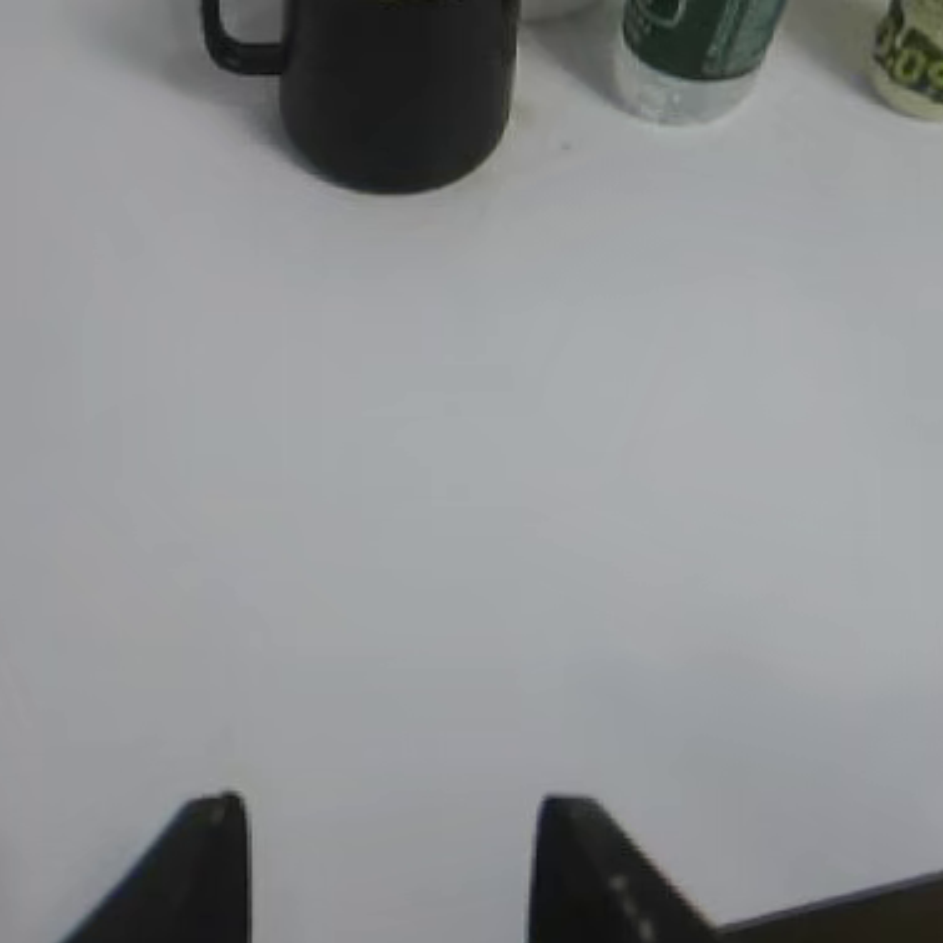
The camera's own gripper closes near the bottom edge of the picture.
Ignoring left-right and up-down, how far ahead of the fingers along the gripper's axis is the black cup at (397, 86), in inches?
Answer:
14.1
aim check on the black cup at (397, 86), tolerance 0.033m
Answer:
no
